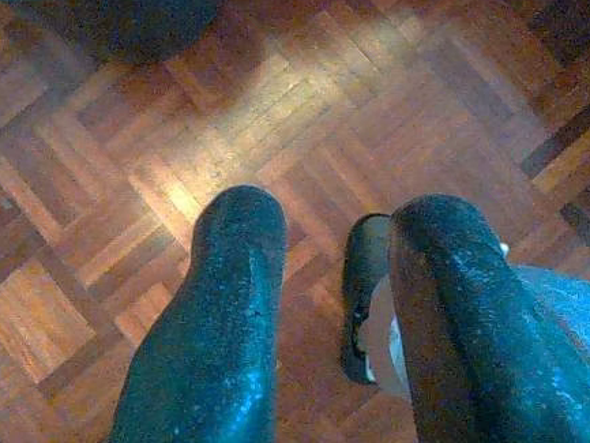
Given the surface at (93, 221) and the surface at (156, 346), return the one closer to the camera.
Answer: The surface at (156, 346) is in front.
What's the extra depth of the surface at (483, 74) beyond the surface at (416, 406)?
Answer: By about 54.7 cm.
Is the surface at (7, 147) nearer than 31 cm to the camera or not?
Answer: no
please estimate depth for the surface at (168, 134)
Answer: Close to 64.0 cm.
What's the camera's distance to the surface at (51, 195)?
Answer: Roughly 64.2 cm from the viewpoint.
